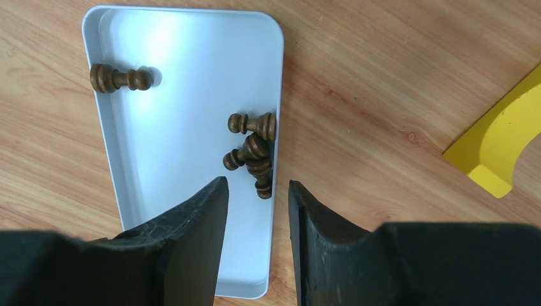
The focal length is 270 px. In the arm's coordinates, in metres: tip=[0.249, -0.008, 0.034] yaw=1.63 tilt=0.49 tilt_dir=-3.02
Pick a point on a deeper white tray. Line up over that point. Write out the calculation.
Deeper white tray: pixel (209, 51)
Going straight down, the gripper lands at: (258, 174)
Gap right in the picture: about -0.025 m
Gap up in the picture: about 0.068 m
Picture right, in the arm's axes = (cos(yaw), sin(yaw)) = (cos(1.63), sin(1.63)) = (-0.059, 0.998)
Picture up, in the arm's axes = (-sin(yaw), cos(yaw)) = (-0.998, -0.059)
Move = gap right * picture right + gap up * picture up = -0.025 * (-0.059, 0.998) + 0.068 * (-0.998, -0.059) = (-0.066, -0.029) m
Goal = tip + move = (0.249, -0.008) + (-0.066, -0.029) = (0.183, -0.037) m
Length of the move = sqrt((-0.066)^2 + (-0.029)^2) = 0.072 m
Already lined up (within 0.02 m)? 0.072 >= 0.02, so no
